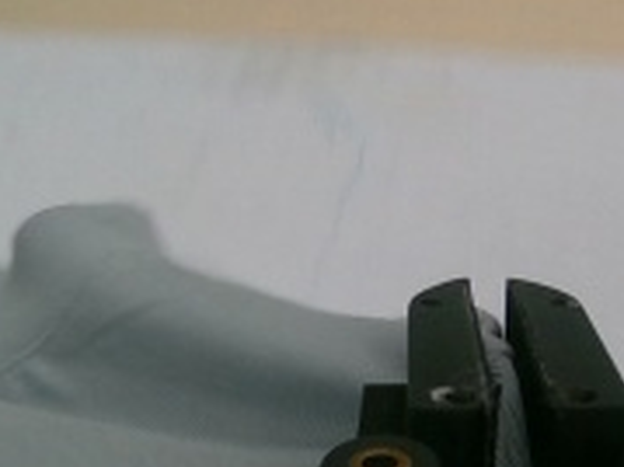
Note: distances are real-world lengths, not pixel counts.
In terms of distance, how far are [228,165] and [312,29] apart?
10.3 cm

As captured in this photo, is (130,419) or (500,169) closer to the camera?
(130,419)

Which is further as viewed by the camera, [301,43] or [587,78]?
[301,43]

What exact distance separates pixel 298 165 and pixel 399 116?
37 millimetres

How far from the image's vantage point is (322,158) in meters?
0.23

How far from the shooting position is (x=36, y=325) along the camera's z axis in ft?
0.61

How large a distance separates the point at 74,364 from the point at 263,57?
14.9 cm

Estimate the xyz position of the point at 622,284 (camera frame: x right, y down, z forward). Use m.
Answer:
(0.074, 0.012, 0.171)

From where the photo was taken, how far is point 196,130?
24.5cm

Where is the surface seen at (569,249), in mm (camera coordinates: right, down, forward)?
(64, 4, 183)

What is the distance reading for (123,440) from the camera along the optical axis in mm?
157

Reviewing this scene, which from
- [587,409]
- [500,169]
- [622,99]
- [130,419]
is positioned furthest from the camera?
[622,99]

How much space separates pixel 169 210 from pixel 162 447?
0.08 meters

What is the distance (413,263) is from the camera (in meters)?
0.19

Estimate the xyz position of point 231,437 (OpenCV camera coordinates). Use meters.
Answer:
(-0.016, 0.041, 0.153)

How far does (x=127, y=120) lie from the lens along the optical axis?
0.26m

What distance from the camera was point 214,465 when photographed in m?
0.14

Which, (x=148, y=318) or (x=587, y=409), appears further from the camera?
(x=148, y=318)

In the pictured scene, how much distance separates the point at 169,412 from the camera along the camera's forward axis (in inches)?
6.38

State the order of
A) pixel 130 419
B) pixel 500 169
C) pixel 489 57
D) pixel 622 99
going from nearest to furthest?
pixel 130 419, pixel 500 169, pixel 622 99, pixel 489 57

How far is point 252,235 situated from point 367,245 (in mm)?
31

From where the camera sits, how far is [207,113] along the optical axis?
0.825 ft

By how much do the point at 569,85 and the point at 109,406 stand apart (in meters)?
0.18
